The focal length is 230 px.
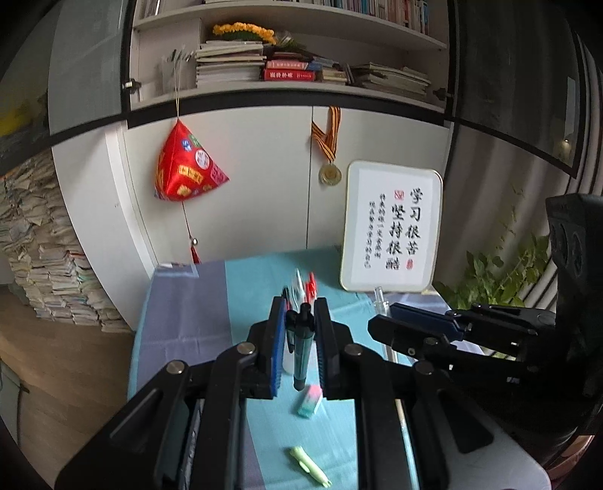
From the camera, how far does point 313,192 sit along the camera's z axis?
668 millimetres

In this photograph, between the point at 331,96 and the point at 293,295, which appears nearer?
the point at 293,295

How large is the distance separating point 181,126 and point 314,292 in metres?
0.481

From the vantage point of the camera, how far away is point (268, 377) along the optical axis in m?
0.069

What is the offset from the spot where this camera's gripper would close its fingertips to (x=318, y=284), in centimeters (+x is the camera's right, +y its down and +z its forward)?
(3.0, 3.7, 30.6)

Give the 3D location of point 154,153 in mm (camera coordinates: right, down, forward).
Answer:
(-386, -240, 477)

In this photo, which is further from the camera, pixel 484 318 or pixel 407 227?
pixel 407 227

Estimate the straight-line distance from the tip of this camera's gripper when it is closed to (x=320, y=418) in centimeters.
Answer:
21.2

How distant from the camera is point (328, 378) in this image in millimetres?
69

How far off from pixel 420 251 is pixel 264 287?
0.994ft

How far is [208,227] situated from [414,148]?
2.306ft

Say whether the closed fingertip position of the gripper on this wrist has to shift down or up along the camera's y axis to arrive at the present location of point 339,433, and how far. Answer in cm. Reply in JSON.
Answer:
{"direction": "down", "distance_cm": 19.8}

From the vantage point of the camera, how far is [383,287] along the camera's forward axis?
0.415m

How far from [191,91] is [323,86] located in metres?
0.341

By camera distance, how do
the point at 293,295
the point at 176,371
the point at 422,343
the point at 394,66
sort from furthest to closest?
the point at 394,66
the point at 293,295
the point at 422,343
the point at 176,371

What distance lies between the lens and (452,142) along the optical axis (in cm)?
67.3

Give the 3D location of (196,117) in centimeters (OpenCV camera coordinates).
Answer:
(-26.2, -31.8, 46.1)

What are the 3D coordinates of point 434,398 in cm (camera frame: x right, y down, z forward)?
(4.0, 4.6, 5.0)

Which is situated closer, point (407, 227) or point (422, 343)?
point (422, 343)

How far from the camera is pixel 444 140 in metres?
0.651

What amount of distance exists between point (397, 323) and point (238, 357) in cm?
9.5

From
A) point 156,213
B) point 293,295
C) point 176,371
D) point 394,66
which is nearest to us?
point 176,371

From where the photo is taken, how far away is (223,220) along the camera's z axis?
644mm

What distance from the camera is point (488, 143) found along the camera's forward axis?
0.536 metres

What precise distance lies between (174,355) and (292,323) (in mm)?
288

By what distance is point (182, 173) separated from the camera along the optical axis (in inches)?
16.27

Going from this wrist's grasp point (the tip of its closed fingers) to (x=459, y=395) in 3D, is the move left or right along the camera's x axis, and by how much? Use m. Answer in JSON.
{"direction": "right", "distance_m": 0.049}
